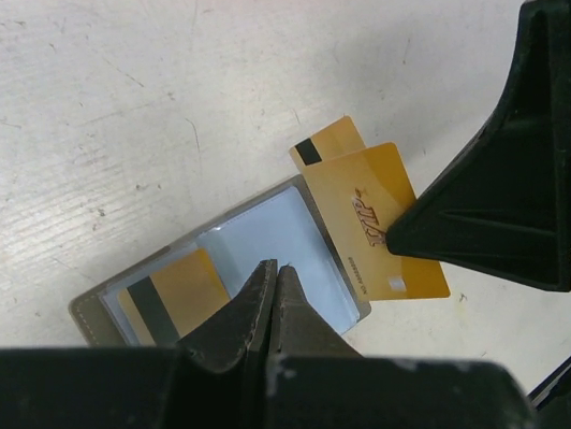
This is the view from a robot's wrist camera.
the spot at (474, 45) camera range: 34.5 centimetres
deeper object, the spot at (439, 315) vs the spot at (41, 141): the spot at (439, 315)
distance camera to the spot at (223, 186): 25.6 centimetres
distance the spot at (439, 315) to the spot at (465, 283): 3.5 centimetres
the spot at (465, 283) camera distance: 32.3 centimetres
